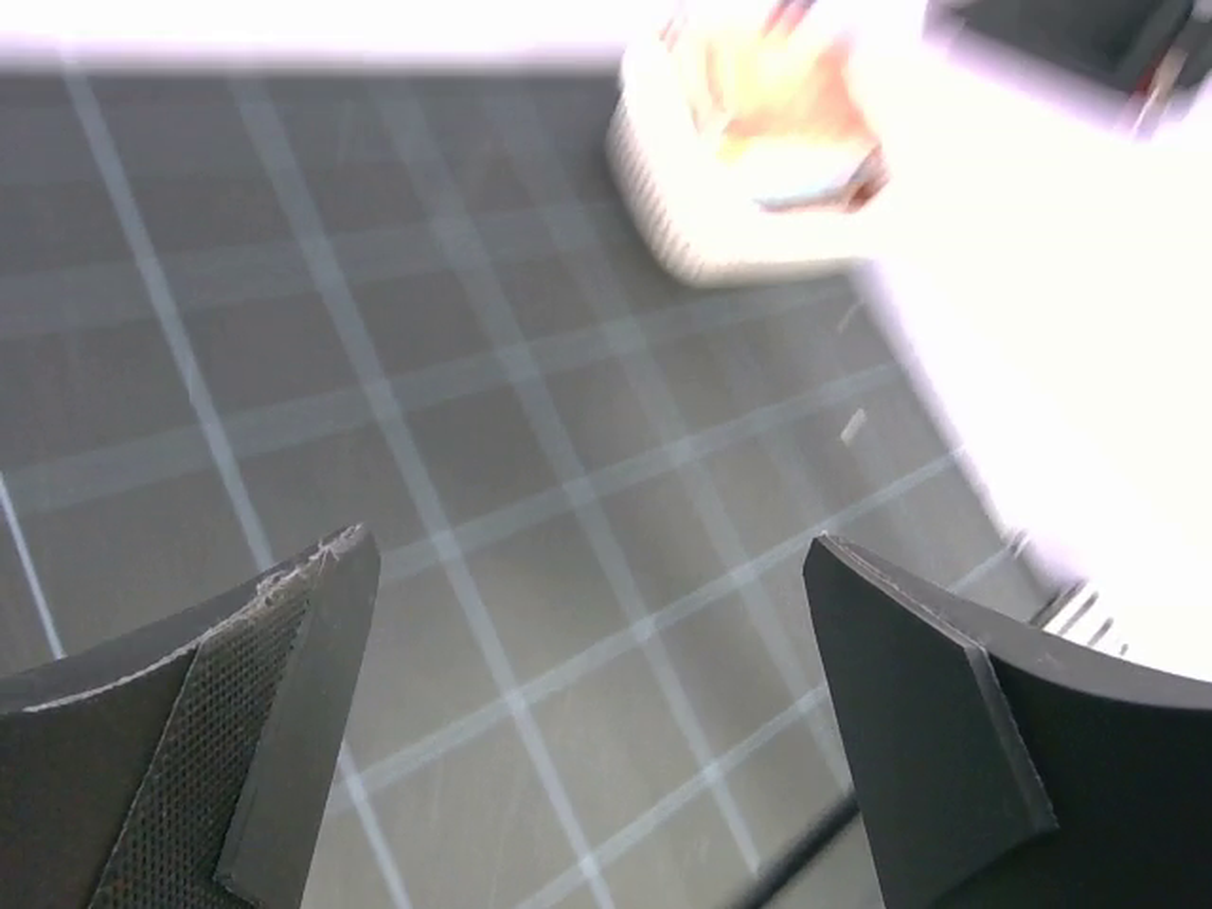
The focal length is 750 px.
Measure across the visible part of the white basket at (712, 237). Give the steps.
True size ~ 29.0 cm
Opposite edges: (609, 126), (852, 258)
Size in the image = sqrt((852 - 609)**2 + (258 - 126)**2) = 277 px
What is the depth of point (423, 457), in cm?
49.2
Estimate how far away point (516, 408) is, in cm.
53.9
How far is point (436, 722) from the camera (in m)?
0.437
